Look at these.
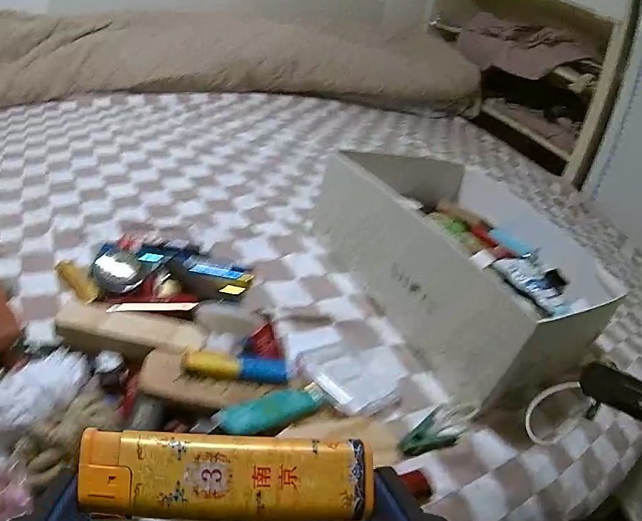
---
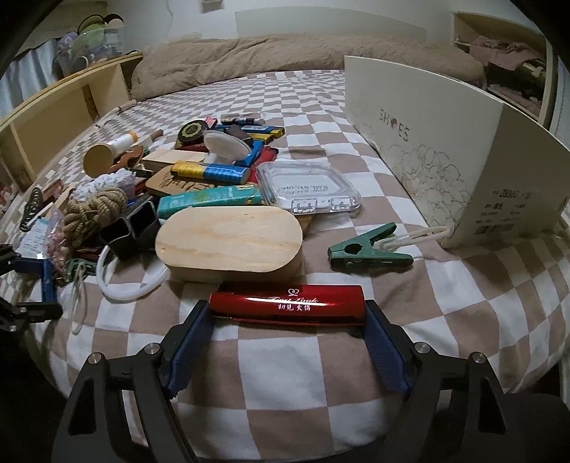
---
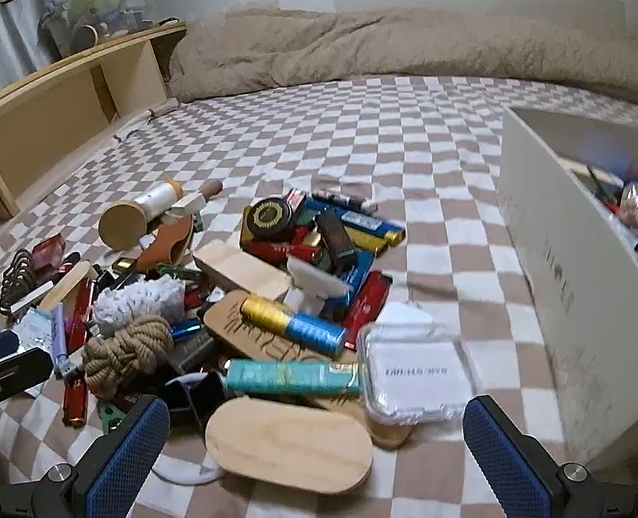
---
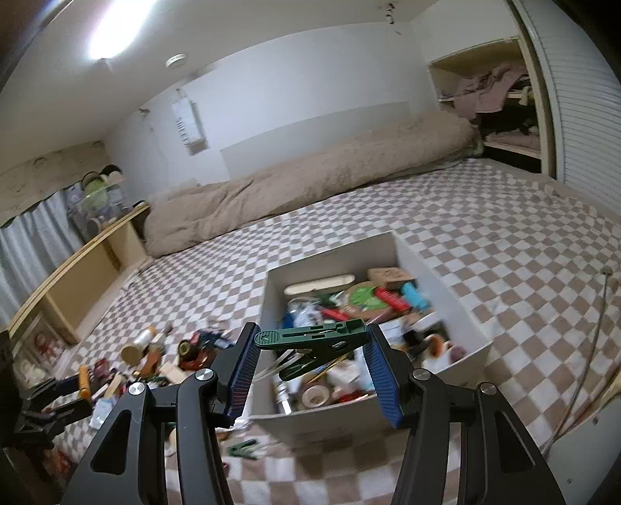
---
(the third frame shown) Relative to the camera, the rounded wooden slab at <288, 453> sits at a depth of 6.1 in.
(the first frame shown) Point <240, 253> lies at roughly 18.2 in from the camera.
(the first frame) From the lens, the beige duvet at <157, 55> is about 37.9 in away.
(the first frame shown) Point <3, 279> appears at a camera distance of 13.6 in.
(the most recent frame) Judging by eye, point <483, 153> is 36.5 in from the camera.
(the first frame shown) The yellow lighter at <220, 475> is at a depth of 3.6 in.
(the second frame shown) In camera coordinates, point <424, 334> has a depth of 3.6 in.
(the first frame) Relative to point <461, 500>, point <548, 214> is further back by 26.9 in.
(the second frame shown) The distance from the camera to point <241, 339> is 4.0 in.
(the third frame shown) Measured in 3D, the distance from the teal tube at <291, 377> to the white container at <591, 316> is 7.0 in.
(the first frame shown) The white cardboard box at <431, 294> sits 15.1 in from the camera.
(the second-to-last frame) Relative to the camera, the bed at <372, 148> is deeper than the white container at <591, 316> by 14.6 in.
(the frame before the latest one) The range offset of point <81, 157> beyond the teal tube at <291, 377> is 21.9 in.
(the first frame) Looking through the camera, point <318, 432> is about 10.0 in away.
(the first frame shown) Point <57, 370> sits 8.9 in from the camera.
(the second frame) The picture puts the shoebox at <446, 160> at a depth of 4.7 in.
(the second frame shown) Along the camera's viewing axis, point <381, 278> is 4.6 in out.
